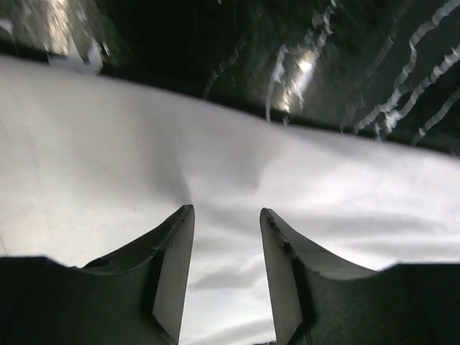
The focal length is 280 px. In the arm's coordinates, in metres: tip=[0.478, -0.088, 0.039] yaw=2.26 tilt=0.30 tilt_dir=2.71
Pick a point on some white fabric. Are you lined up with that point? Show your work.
White fabric: pixel (103, 156)
Where the gripper would land: (221, 193)
Offset right in the image: about -0.054 m
Offset up in the image: about 0.035 m
Image right, in the arm's axes = (cos(yaw), sin(yaw)) = (cos(2.26), sin(2.26)) = (-0.636, 0.772)
Image up, in the arm's axes = (-sin(yaw), cos(yaw)) = (-0.772, -0.636)
Move = offset right * image right + offset up * image up = -0.054 * (-0.636, 0.772) + 0.035 * (-0.772, -0.636) = (0.007, -0.064) m
Goal = tip + move = (0.478, -0.088) + (0.007, -0.064) = (0.485, -0.152) m
Length of the move = sqrt(0.007^2 + (-0.064)^2) = 0.064 m
Lined up (within 0.02 m)? 0.064 >= 0.02, so no
